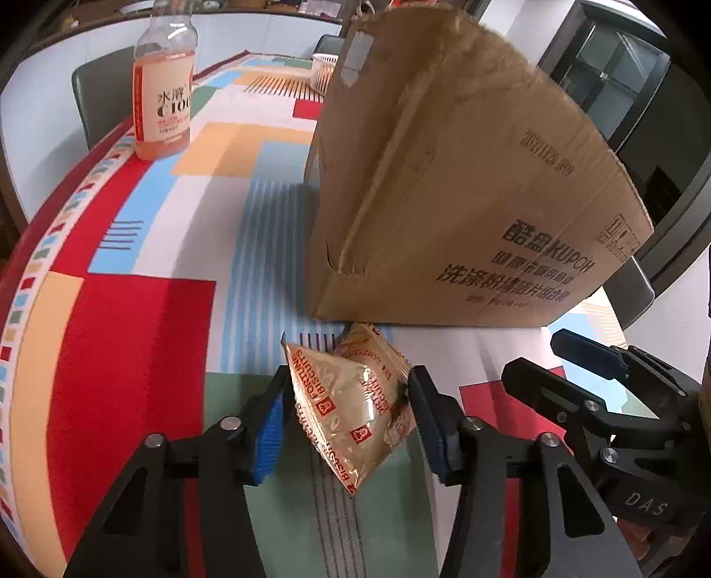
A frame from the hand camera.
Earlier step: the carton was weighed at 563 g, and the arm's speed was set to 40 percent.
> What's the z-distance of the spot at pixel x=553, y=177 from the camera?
Around 7.6 centimeters.
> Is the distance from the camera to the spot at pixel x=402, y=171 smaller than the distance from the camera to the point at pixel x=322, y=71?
yes
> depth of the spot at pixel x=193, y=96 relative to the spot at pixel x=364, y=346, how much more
Estimated 15.5 centimeters.
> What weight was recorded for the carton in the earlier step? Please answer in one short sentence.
The carton's recorded weight was 563 g.
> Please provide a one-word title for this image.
Grasping
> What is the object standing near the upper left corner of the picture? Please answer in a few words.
A bottle with a pink label
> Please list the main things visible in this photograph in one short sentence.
The photograph shows a cardboard box, a bottle with a pink label, a small wrapped packet, a multicoloured tablecloth and a black gripper.
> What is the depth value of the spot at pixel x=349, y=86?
Around 9.7 centimeters.
